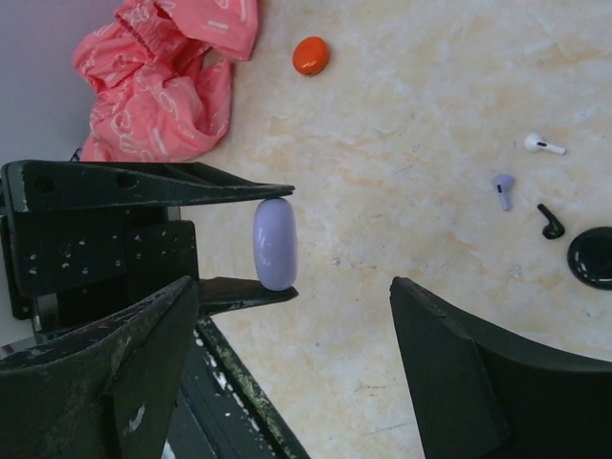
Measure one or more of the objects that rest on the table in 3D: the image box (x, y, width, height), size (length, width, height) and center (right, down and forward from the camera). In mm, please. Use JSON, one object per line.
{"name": "orange round object", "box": [293, 36, 37, 40], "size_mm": [46, 43, 21], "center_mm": [8, -217, 475]}

